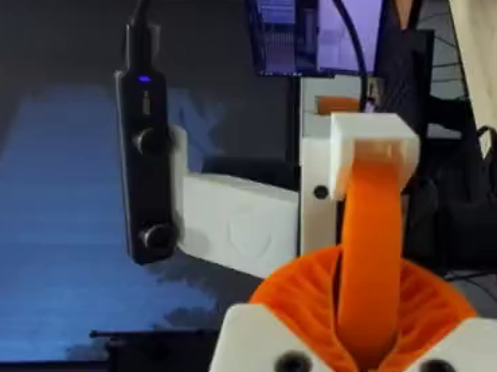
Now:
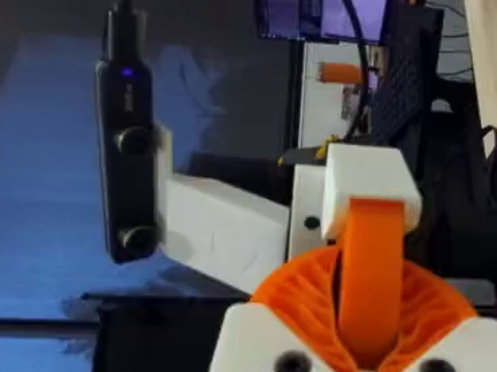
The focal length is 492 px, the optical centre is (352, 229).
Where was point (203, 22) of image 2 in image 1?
[202, 63]
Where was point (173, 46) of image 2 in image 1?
[175, 87]
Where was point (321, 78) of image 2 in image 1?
[318, 111]
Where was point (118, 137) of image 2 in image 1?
[137, 138]
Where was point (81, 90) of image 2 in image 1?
[86, 134]
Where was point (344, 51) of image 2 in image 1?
[340, 84]
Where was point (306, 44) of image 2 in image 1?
[302, 80]
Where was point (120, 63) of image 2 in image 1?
[137, 72]
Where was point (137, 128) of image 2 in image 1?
[154, 128]
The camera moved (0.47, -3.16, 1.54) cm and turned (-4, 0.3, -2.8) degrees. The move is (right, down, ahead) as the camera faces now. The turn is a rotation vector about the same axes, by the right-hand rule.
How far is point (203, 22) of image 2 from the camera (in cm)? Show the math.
In image 1: (202, 63)
Lens distortion: small
Corrected for the turn = (202, 63) rotated by (4, -0.3, 2.8) degrees = (204, 16)
Parallax in y = 16 - 22 = -6 px, too small to triangulate
Estimated depth ~ 229.2 cm
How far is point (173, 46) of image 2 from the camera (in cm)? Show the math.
In image 1: (175, 87)
Lens distortion: small
Corrected for the turn = (175, 87) rotated by (4, -0.3, 2.8) degrees = (176, 40)
Parallax in y = 40 - 46 = -6 px, too small to triangulate
Estimated depth ~ 225.2 cm
